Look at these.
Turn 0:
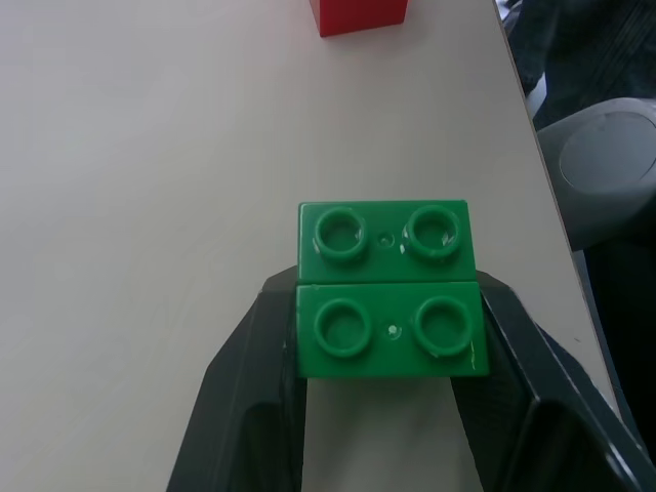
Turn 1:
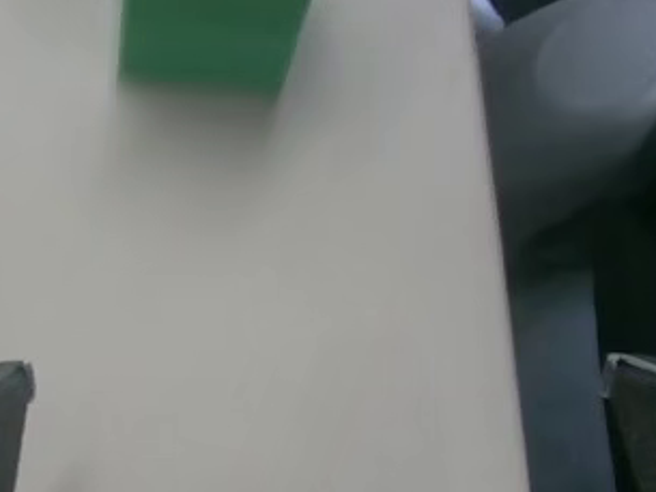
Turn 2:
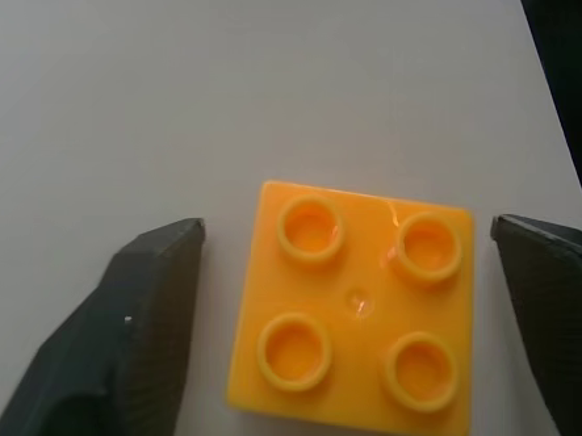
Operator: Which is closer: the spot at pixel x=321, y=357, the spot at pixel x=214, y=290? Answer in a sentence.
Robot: In the depth comparison of the spot at pixel x=321, y=357 and the spot at pixel x=214, y=290, the closer one is the spot at pixel x=321, y=357.
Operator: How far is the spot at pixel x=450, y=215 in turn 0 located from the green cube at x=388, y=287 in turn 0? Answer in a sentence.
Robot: As the crow flies, the spot at pixel x=450, y=215 in turn 0 to the green cube at x=388, y=287 in turn 0 is 1.8 cm.
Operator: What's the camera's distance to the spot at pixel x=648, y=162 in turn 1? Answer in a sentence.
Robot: The distance from the camera to the spot at pixel x=648, y=162 in turn 1 comes out to 37.6 cm.
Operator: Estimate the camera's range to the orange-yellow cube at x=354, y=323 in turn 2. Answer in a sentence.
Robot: The orange-yellow cube at x=354, y=323 in turn 2 has a depth from the camera of 7.8 cm.
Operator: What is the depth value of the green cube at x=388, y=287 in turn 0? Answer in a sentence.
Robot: The distance from the camera to the green cube at x=388, y=287 in turn 0 is 7.6 cm.
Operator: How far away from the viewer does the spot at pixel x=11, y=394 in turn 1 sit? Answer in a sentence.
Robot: The distance from the camera to the spot at pixel x=11, y=394 in turn 1 is 8.9 cm.
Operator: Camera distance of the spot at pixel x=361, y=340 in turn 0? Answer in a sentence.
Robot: From the lens, the spot at pixel x=361, y=340 in turn 0 is about 7.0 cm away.
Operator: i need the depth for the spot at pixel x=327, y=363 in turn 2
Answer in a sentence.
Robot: The distance from the camera to the spot at pixel x=327, y=363 in turn 2 comes out to 7.5 cm.
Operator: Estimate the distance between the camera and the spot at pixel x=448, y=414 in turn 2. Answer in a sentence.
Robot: Measured from the camera, the spot at pixel x=448, y=414 in turn 2 is 7.8 cm away.
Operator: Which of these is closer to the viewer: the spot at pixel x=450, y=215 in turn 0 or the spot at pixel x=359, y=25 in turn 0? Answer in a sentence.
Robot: Weighing the spot at pixel x=450, y=215 in turn 0 against the spot at pixel x=359, y=25 in turn 0 for camera distance, the nearer is the spot at pixel x=450, y=215 in turn 0.
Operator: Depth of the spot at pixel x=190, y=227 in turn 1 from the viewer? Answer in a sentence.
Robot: Measured from the camera, the spot at pixel x=190, y=227 in turn 1 is 14.2 cm away.
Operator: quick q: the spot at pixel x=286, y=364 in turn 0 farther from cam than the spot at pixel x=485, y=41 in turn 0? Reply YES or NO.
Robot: NO
